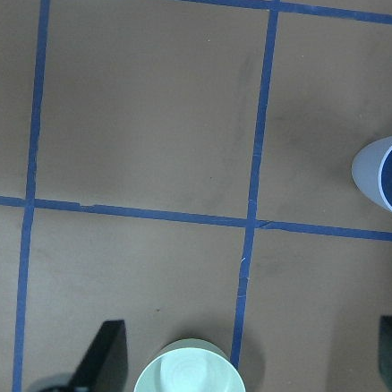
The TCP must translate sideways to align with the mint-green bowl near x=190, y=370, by 5 cm left.
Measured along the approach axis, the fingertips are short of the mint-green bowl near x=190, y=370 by 30 cm.
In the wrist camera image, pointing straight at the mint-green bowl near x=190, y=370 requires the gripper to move down.
